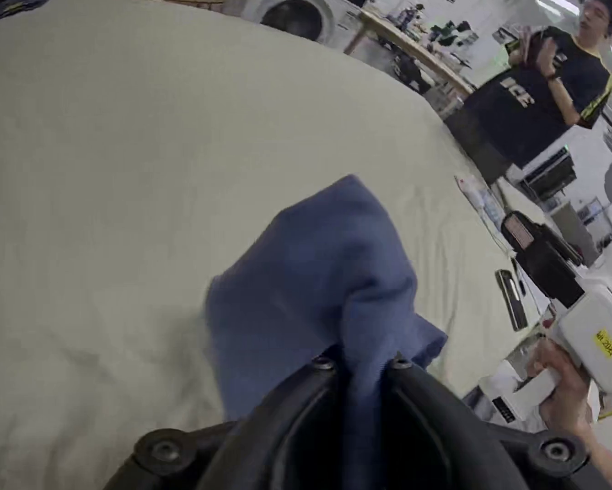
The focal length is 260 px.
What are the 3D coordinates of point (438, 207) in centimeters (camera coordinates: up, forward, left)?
(8.7, 54.6, -30.7)

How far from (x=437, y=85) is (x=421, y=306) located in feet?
15.901

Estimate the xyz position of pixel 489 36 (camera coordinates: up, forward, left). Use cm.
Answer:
(511.3, 379.7, -415.3)

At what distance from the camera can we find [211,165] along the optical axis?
1.067ft

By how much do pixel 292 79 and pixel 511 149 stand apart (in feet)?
2.795

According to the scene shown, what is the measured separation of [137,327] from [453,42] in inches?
187.83

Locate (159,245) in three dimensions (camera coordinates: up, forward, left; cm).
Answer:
(-0.3, 24.9, 15.3)

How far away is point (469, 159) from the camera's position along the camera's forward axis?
0.909 m

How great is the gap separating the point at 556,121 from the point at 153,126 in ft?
3.908

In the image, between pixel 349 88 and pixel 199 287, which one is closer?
pixel 199 287

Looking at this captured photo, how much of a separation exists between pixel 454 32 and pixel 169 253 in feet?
15.559

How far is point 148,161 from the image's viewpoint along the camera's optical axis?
283 millimetres

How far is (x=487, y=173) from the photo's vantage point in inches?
33.74

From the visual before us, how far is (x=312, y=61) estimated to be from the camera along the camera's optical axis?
67.7 centimetres

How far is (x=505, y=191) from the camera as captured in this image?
148.6cm

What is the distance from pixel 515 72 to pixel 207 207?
3.773ft

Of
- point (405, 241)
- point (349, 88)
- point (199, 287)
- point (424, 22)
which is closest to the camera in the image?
point (199, 287)

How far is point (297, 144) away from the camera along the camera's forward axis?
16.78 inches

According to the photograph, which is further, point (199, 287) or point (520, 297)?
point (520, 297)

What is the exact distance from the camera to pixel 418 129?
772 millimetres

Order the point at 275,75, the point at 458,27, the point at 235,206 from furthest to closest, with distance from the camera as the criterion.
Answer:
the point at 458,27
the point at 275,75
the point at 235,206

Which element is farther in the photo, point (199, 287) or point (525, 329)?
point (525, 329)

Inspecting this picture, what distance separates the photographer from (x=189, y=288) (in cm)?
24.5
